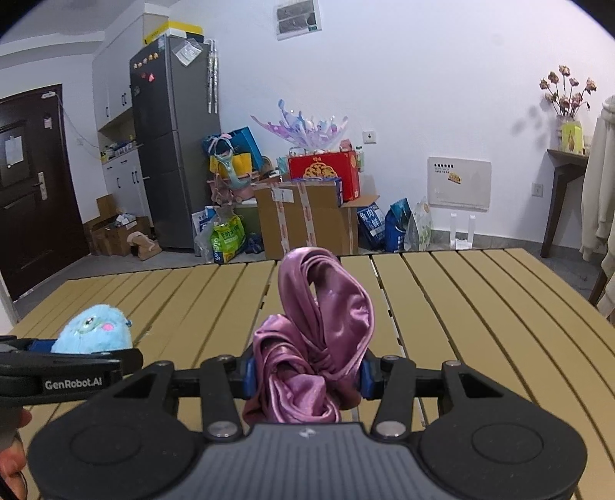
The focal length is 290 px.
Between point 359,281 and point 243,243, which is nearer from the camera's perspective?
point 359,281

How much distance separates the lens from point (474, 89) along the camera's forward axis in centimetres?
130.5

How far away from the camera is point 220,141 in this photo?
1.845 m

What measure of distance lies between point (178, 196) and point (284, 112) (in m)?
1.020

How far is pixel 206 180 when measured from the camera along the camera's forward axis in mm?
2086

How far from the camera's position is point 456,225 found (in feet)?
5.674

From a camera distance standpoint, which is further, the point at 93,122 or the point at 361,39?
the point at 93,122

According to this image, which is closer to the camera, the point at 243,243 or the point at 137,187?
the point at 243,243

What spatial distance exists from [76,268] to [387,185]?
316.8 centimetres

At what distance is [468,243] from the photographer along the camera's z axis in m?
1.637

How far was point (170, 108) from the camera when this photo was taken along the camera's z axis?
5.354ft

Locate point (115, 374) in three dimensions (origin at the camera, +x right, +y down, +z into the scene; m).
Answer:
(-0.119, 0.059, 0.139)

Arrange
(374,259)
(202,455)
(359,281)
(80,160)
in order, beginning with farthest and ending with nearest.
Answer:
(80,160)
(374,259)
(359,281)
(202,455)

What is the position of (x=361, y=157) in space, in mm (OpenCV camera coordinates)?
(362, -830, 1821)

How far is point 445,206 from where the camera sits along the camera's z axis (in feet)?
5.705

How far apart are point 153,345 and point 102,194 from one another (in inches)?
138.09

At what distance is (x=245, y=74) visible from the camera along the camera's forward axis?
1846 millimetres

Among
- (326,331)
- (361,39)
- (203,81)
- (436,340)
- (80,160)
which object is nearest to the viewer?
(326,331)

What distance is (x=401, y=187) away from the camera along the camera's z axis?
5.984 ft

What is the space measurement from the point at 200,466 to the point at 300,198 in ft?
4.977

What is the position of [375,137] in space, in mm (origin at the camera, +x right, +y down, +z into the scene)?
(450, -952, 1744)

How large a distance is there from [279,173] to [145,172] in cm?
118.9

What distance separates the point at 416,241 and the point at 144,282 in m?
1.526
